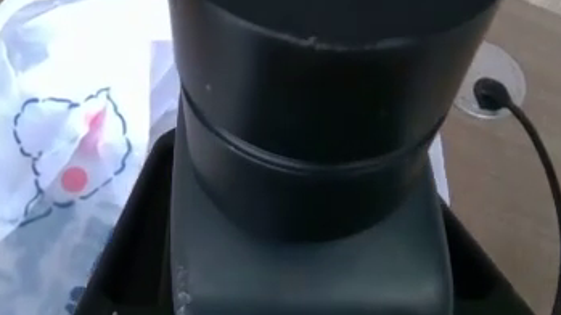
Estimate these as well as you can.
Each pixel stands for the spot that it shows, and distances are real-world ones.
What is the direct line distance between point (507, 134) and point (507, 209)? 2.2 in
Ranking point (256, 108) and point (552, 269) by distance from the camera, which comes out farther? Point (552, 269)
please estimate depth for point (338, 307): 2.8 in
